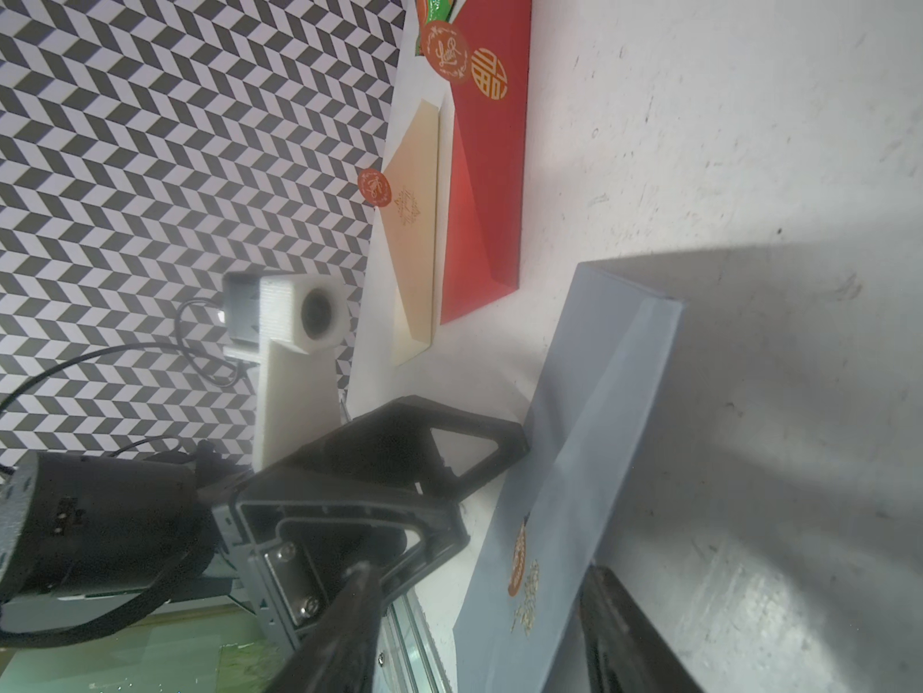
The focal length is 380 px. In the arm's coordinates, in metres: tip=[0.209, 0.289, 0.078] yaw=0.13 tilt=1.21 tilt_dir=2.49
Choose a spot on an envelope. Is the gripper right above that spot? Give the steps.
Envelope: pixel (488, 142)
Going straight down, the gripper lands at: (650, 557)
Offset right in the picture ≈ -0.050 m
Offset up in the picture ≈ 0.179 m
Picture right, in the arm's axes = (cos(yaw), sin(yaw)) = (cos(0.13), sin(0.13)) = (0.992, 0.130)
Picture up, in the arm's axes = (-sin(yaw), cos(yaw)) = (-0.130, 0.992)
Move = offset right × picture right + offset up × picture up = -0.050 × (0.992, 0.130) + 0.179 × (-0.130, 0.992) = (-0.073, 0.171) m
New position = tip + move = (0.209, 0.289) + (-0.073, 0.171) = (0.136, 0.460) m
Length of the move = √((-0.073)² + 0.171²) = 0.186 m
Lined up (within 0.02 m)? 0.186 ≥ 0.02, so no
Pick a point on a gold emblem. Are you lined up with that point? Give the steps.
Gold emblem: pixel (488, 68)
Going straight down, the gripper lands at: (650, 557)
Offset right in the picture ≈ -0.043 m
Offset up in the picture ≈ 0.215 m
Picture right, in the arm's axes = (cos(yaw), sin(yaw)) = (cos(0.13), sin(0.13)) = (0.992, 0.130)
Picture up, in the arm's axes = (-sin(yaw), cos(yaw)) = (-0.130, 0.992)
Move = offset right × picture right + offset up × picture up = -0.043 × (0.992, 0.130) + 0.215 × (-0.130, 0.992) = (-0.071, 0.208) m
New position = tip + move = (0.209, 0.289) + (-0.071, 0.208) = (0.138, 0.497) m
Length of the move = √((-0.071)² + 0.208²) = 0.220 m
Lined up (within 0.02 m)? 0.220 ≥ 0.02, so no
